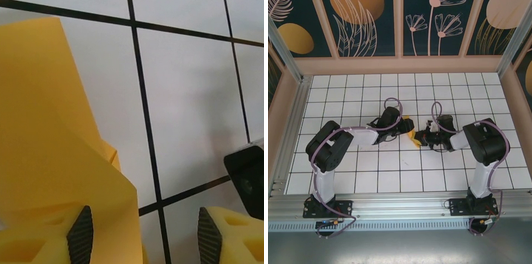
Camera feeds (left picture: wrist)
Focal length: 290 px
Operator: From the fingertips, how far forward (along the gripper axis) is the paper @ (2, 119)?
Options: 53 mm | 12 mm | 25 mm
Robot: 25 mm
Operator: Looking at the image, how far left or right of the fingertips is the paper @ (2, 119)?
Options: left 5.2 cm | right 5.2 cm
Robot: left 5.2 cm
